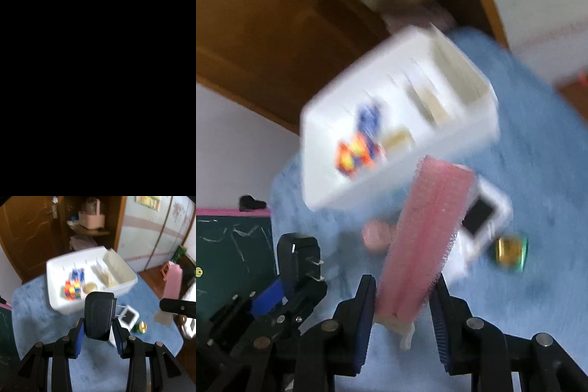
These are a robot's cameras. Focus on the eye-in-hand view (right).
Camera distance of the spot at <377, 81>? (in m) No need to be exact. 0.41 m or so.
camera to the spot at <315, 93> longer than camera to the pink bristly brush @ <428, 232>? yes
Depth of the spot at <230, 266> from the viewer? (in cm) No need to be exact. Roughly 52 cm from the viewpoint.
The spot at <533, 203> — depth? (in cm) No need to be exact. 24 cm, roughly.
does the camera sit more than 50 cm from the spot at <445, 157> no
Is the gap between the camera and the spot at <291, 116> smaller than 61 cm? no
